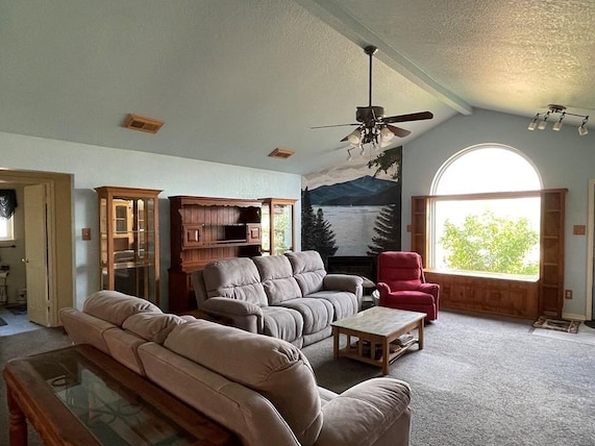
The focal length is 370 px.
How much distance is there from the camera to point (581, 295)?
17.8 ft

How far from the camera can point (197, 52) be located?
345 centimetres

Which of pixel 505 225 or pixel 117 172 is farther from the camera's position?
pixel 505 225

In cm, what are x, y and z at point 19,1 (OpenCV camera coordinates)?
(-189, -150, 251)

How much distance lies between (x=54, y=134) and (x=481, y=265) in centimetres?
650

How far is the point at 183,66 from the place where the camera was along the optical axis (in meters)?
3.59

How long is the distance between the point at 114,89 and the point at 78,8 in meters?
1.02

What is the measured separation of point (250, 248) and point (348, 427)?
16.1 ft

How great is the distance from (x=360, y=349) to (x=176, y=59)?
10.8 feet

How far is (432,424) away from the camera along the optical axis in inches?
102

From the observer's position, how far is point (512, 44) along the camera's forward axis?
2.81 m

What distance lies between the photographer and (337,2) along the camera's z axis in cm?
294

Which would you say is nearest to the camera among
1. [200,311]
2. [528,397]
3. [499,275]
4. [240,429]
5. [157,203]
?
[240,429]

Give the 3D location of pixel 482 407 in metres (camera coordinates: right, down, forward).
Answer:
(1.42, 1.42, 2.85)

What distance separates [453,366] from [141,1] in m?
4.15

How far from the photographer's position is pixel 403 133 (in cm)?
383

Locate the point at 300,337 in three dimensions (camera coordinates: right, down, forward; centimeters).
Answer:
(3, 127, 410)

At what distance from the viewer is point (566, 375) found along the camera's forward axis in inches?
136

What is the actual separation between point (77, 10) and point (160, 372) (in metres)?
2.67

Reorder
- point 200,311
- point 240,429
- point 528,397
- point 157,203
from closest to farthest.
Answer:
point 240,429 < point 528,397 < point 200,311 < point 157,203

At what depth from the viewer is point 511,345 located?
4310 millimetres

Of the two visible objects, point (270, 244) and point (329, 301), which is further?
point (270, 244)

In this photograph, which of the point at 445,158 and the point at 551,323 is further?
the point at 445,158
